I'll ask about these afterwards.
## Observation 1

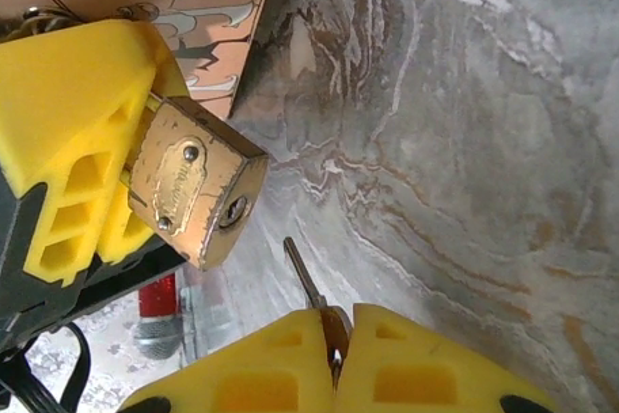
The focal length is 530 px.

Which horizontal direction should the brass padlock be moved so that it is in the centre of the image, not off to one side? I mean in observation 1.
right
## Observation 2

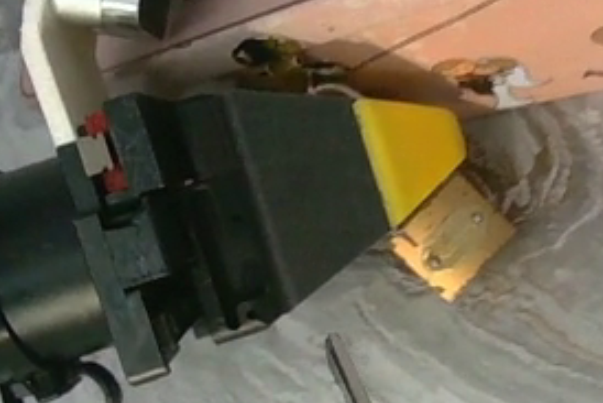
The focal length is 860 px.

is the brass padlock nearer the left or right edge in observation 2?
right
